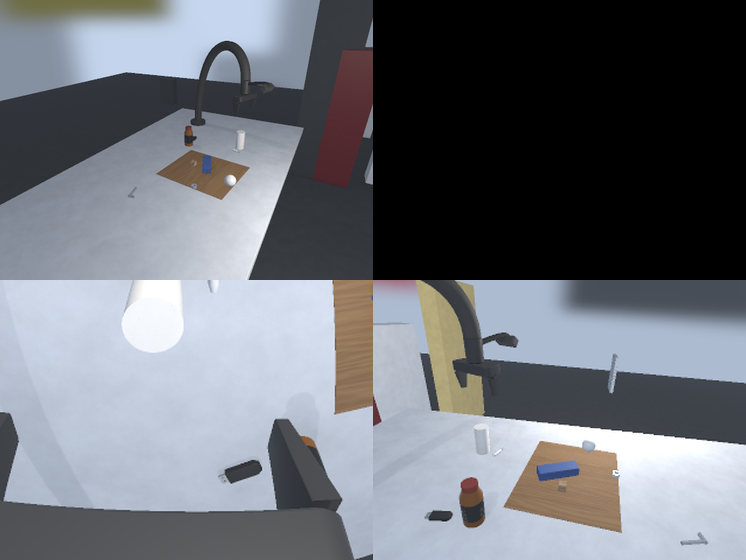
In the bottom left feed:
What is the depth value of the cylinder located at (x=154, y=306)?
Options: 0.032 meters | 0.117 meters | 0.224 meters | 0.061 meters
0.224 meters
Guess how far the spot at (x=27, y=411) is from the lens.
Options: 0.186 meters | 0.091 meters | 0.381 meters
0.381 meters
Depth reading at the spot at (x=204, y=426)?
Options: 0.214 meters | 0.399 meters | 0.115 meters | 0.742 meters
0.399 meters
